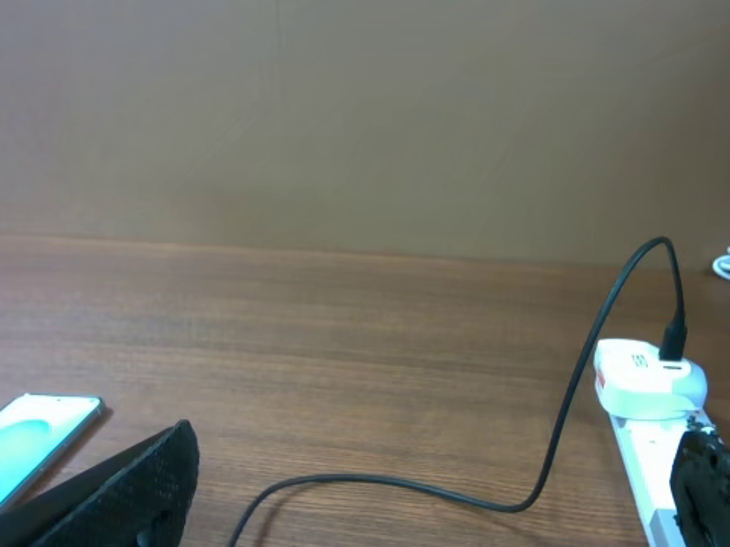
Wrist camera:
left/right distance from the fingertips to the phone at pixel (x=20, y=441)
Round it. Left: 28 cm
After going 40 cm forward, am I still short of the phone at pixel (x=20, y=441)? No
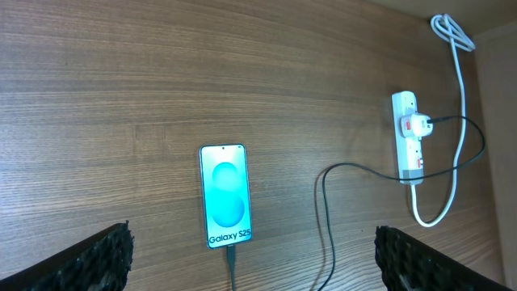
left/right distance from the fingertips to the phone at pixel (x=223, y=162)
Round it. Left: 5 cm
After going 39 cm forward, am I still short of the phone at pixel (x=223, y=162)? No
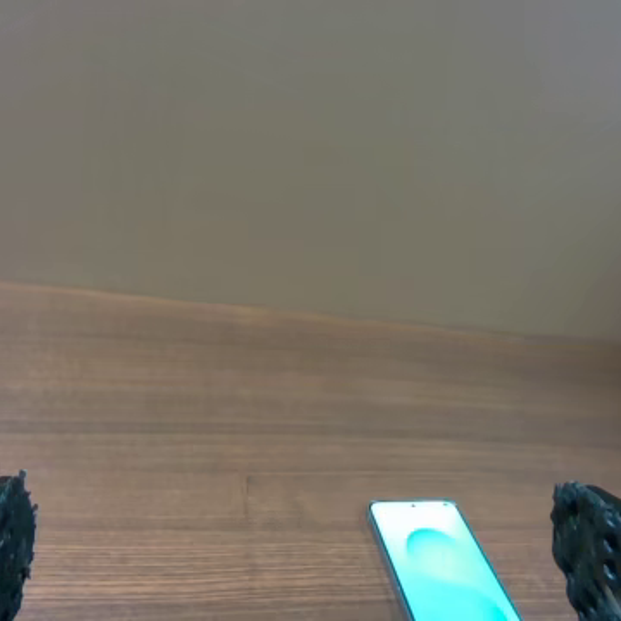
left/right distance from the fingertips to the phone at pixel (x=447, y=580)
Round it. Right: 9 cm
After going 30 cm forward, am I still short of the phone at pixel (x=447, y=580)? No
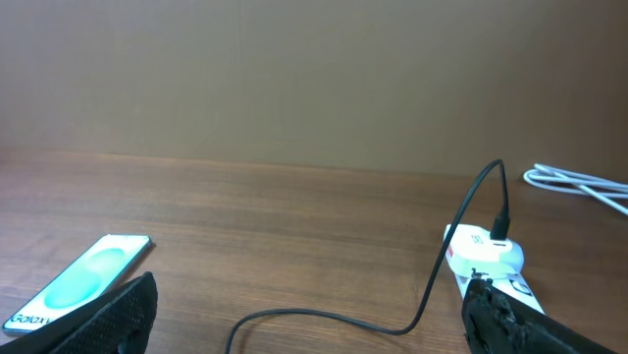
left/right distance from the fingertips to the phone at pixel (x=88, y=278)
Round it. Left: 24 cm
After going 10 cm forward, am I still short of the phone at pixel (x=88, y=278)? Yes
